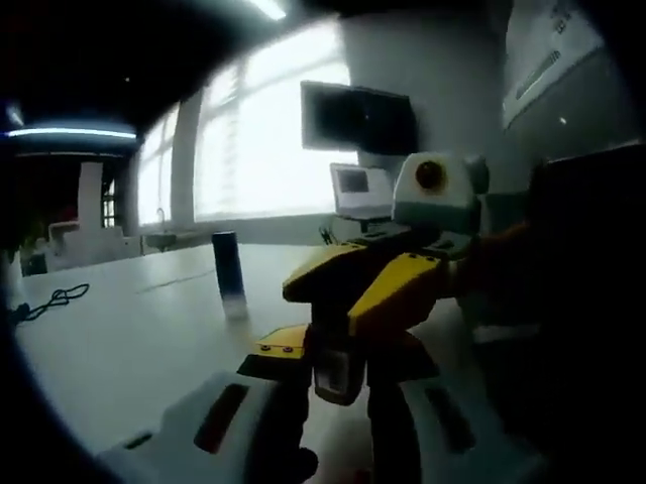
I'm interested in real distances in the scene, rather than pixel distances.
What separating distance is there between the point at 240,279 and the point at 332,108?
2.918 ft

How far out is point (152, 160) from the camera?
2.396m

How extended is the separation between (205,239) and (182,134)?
153.2 cm

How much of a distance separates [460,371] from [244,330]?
249 mm

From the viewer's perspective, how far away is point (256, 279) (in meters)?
0.474

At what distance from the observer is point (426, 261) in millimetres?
109

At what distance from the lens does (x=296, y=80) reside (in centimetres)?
139.6

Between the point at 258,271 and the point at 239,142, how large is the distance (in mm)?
1536

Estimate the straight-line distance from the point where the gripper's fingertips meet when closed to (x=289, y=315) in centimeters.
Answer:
19.0

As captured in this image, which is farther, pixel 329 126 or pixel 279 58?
pixel 279 58

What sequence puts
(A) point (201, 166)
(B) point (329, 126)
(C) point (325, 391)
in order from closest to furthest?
(C) point (325, 391) → (B) point (329, 126) → (A) point (201, 166)

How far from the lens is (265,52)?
1497 mm

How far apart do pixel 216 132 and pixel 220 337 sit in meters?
2.158

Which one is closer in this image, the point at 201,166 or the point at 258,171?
the point at 258,171

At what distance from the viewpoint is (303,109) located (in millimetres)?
847

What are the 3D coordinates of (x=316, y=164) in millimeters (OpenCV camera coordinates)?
(-86, -448, 1385)

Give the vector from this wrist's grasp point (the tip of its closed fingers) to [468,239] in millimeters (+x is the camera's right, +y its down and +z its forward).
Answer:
(103, -45, 7)

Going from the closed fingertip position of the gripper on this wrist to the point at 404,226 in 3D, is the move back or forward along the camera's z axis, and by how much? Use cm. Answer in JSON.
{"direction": "forward", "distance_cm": 4.5}

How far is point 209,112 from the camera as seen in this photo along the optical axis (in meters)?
1.813

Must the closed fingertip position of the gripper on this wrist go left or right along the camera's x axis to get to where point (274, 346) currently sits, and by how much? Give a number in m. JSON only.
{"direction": "left", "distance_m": 0.022}

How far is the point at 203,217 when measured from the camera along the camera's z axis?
187.8 centimetres

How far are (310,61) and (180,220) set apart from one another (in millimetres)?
2164

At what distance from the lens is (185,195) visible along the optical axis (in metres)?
2.007

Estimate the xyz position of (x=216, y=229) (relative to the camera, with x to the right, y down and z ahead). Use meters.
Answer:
(-1.050, -0.022, 1.800)

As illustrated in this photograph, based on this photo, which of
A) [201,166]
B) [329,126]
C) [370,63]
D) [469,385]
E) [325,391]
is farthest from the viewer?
[201,166]

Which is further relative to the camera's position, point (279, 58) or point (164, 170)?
point (164, 170)

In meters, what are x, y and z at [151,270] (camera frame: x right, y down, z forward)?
(-0.578, 0.127, 0.510)
